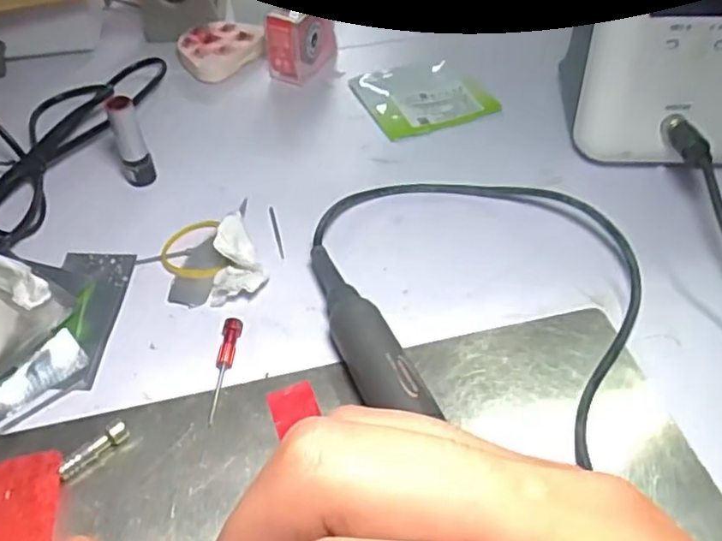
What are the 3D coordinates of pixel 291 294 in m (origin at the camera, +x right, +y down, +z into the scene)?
(-0.039, 0.013, 0.352)

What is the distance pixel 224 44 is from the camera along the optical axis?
0.498 m

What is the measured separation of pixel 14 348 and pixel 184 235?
109mm

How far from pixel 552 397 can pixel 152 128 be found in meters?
0.314

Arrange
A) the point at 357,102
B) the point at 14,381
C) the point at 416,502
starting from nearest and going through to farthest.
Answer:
the point at 416,502
the point at 14,381
the point at 357,102

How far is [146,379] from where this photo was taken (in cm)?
31.6

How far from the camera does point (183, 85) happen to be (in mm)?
476

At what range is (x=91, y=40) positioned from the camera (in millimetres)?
517

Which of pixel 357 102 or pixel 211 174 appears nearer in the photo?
pixel 211 174

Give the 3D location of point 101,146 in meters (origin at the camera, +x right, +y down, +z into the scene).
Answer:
(-0.175, -0.083, 0.422)

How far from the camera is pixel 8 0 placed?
432 mm

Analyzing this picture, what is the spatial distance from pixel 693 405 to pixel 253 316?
0.223m

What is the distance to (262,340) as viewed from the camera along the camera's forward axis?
332mm

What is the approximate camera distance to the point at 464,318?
1.116 ft

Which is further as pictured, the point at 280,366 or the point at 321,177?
the point at 321,177

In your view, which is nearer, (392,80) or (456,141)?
(456,141)

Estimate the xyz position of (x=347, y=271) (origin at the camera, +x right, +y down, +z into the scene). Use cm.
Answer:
(-0.8, 0.1, 35.7)

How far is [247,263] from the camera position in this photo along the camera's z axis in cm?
35.2

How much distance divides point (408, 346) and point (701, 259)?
0.178 metres

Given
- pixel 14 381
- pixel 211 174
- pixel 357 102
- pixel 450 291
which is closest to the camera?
pixel 14 381

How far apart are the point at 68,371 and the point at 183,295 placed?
6.9cm

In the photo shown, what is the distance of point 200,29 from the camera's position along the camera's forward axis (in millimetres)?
508

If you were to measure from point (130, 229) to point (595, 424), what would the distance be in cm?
28.4
